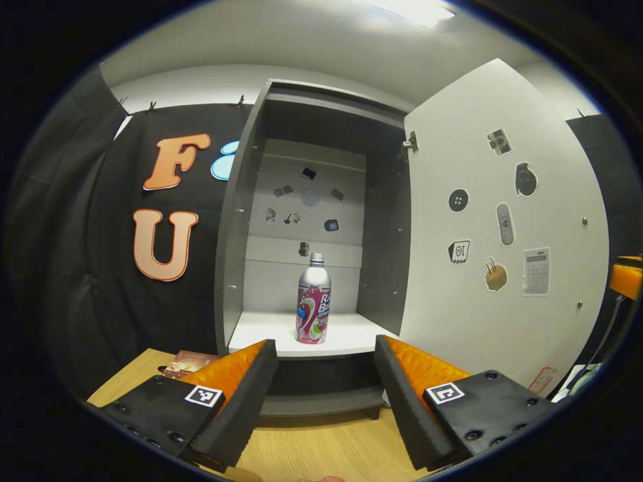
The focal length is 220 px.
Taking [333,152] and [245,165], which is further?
[333,152]

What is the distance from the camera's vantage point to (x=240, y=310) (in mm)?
520

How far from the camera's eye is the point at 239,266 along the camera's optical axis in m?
0.469

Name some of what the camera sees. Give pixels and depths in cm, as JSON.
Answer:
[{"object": "white shelf", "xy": [270, 335], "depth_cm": 41.5}]

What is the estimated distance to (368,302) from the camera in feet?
1.941

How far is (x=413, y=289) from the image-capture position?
15.22 inches

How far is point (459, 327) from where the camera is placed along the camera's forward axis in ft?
0.830

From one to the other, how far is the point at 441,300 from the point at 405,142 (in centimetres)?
39.9

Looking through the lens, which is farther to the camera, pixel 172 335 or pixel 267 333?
pixel 172 335

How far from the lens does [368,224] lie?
2.169ft

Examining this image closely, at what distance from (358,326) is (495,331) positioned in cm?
37.4

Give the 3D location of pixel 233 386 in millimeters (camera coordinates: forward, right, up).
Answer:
(79, -46, -83)

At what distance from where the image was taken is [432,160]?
0.357 metres

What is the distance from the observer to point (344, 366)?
57.3cm

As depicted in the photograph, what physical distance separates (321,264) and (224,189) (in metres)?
0.579

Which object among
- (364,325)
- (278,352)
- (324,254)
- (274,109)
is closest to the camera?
(278,352)

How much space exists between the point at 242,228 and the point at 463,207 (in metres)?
0.446

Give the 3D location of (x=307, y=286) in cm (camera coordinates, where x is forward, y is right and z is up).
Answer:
(39.6, -2.7, -9.5)
